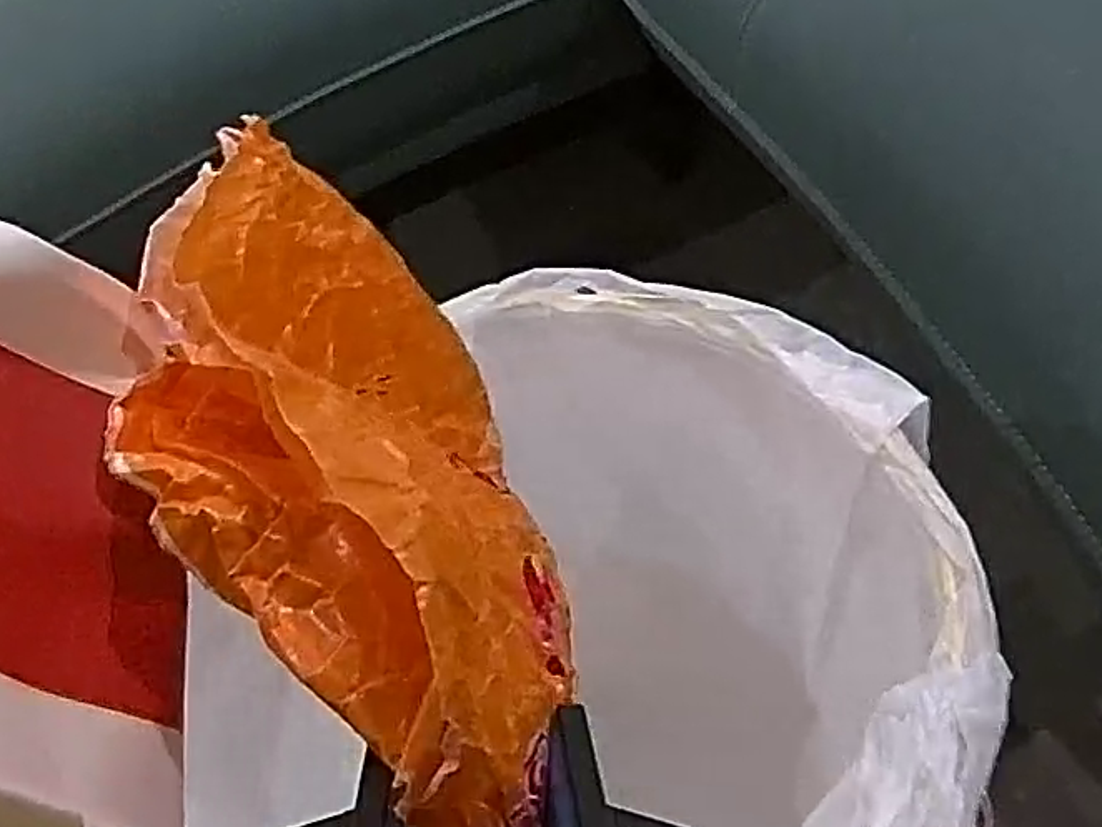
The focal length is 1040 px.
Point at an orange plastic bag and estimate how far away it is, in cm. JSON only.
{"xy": [310, 436], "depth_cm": 11.1}
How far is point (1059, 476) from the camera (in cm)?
41.5
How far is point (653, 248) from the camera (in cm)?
100.2
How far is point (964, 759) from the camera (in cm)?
21.9
